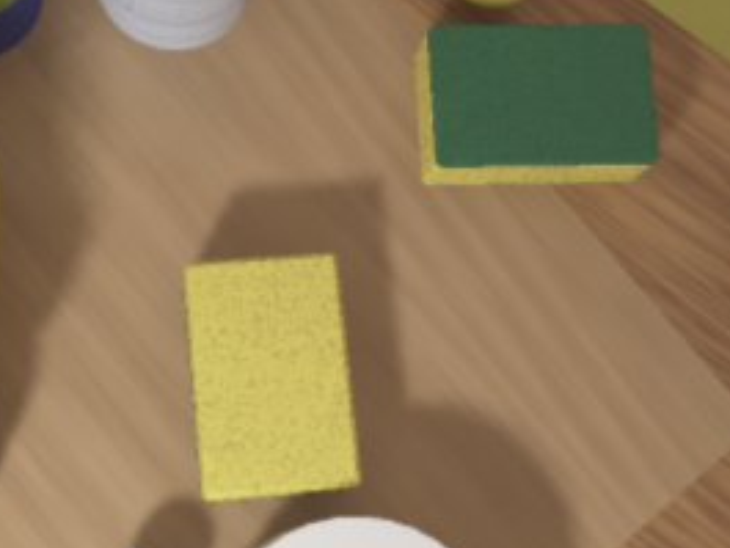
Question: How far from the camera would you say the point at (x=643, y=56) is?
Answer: approx. 56.8 cm

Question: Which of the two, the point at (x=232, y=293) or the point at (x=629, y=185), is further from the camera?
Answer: the point at (x=629, y=185)

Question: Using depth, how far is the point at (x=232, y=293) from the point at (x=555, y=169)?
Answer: approx. 14.7 cm

